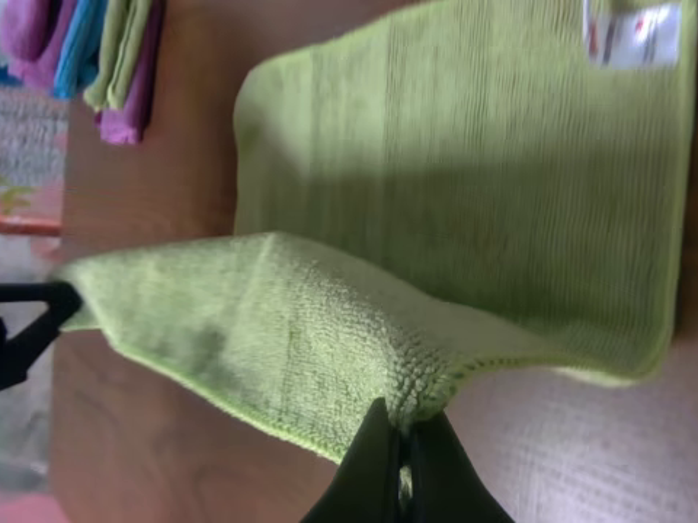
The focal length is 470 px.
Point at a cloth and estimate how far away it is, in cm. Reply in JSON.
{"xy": [452, 249], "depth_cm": 22.0}
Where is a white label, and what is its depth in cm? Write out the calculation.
Pixel: (630, 38)
Opposite edges: (585, 34), (678, 37)
Span in the image = √((678 - 585)² + (37 - 34)²) = 93 px
True span ≈ 3.3 cm
Depth = focal length · true span / span in the image = 470 · 3.3 / 93 = 16.7 cm
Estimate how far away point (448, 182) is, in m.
0.22
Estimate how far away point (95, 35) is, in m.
0.48
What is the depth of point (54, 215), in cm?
101.2
